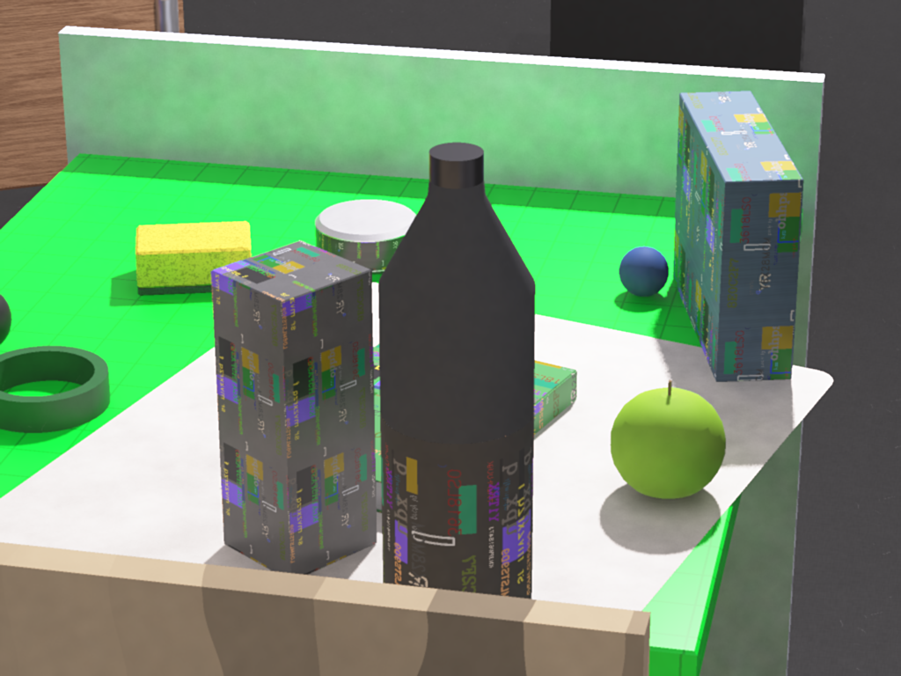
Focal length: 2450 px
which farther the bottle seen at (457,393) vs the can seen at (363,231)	the can
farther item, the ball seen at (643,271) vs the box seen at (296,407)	the ball
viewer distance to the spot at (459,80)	2.13 m
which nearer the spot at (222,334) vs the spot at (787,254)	the spot at (222,334)
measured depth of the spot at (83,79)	2.21 m
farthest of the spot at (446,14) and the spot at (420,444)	the spot at (446,14)
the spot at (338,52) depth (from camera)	2.15 m
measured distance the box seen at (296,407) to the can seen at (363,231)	0.50 m
